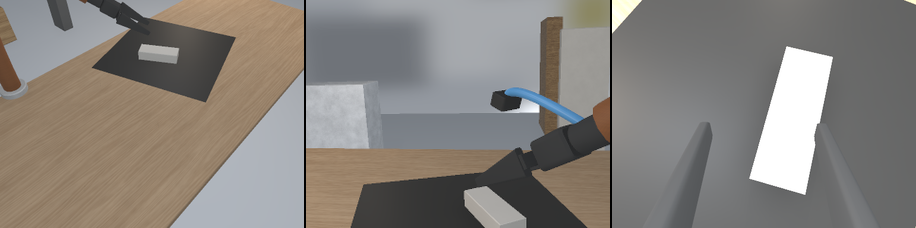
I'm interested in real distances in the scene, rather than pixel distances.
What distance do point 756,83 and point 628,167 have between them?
17.6 centimetres

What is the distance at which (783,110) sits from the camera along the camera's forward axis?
8.19 inches

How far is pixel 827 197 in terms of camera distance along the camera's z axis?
0.103m

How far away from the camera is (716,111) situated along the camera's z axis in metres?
0.248

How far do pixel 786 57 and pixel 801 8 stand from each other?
4.51 inches

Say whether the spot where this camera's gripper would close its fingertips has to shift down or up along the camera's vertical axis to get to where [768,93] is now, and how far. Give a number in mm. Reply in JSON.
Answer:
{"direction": "up", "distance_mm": 35}

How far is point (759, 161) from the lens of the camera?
0.635 ft

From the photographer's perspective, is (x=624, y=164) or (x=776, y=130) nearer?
(x=776, y=130)

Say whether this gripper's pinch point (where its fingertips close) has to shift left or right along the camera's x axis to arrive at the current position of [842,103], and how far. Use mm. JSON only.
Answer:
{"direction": "right", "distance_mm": 97}

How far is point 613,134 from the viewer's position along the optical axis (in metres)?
0.240

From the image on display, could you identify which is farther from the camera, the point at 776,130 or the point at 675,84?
the point at 675,84

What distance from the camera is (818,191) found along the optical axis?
0.220 m

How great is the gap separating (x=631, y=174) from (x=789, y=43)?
9.83 inches

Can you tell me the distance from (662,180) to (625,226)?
56 mm

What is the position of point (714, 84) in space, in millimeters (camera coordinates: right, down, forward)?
(-64, -37, 258)

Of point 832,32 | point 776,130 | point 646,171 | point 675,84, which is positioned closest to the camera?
point 776,130

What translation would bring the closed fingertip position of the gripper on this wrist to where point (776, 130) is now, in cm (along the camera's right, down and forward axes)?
(1.3, 0.6, 7.3)

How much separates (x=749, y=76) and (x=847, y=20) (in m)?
0.163

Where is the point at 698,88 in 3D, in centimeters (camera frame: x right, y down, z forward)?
(-8.2, -3.3, 25.7)

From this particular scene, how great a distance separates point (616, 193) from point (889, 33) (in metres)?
0.393

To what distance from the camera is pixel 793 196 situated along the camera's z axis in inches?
8.62

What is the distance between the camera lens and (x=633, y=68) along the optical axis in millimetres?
266

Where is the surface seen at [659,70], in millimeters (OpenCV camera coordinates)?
(-136, -57, 265)

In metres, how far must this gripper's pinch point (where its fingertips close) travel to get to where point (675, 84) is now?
0.178

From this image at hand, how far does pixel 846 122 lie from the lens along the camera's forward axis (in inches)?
9.56

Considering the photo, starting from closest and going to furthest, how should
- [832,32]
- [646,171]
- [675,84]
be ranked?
[646,171] → [675,84] → [832,32]

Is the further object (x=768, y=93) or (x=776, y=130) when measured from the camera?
(x=768, y=93)
